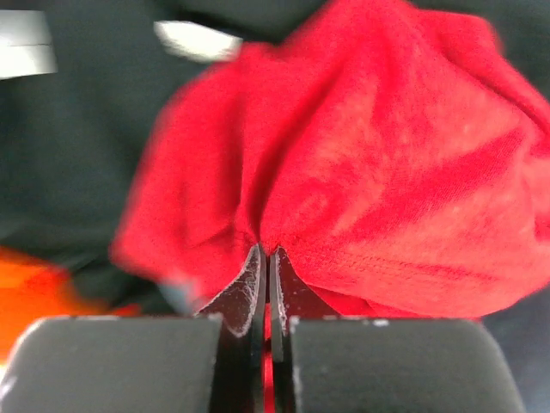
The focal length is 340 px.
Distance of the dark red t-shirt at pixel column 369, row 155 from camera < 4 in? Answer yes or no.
No.
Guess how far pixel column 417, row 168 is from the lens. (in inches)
6.1 in.
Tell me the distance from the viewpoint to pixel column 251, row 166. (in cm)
15.4 cm.
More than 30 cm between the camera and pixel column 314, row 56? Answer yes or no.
No.
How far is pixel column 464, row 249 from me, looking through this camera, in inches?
6.3 in.
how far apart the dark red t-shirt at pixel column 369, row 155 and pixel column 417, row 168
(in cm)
2.4 cm.
